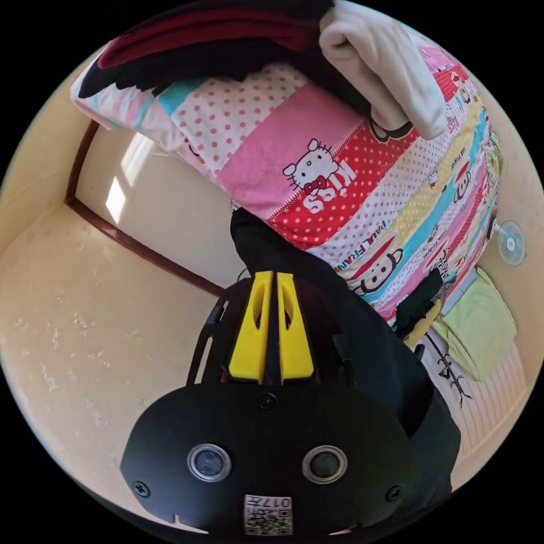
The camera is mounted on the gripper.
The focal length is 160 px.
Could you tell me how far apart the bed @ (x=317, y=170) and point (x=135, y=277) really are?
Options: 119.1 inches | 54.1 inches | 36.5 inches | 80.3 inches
36.5 inches
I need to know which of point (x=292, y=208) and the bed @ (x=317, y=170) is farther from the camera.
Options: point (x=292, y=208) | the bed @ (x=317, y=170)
point (x=292, y=208)
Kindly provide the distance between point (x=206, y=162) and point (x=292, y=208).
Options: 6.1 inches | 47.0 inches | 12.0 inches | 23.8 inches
6.1 inches
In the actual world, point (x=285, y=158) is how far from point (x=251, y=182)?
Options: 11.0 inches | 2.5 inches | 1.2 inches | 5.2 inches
2.5 inches
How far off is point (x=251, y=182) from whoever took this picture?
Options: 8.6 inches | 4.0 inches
8.6 inches
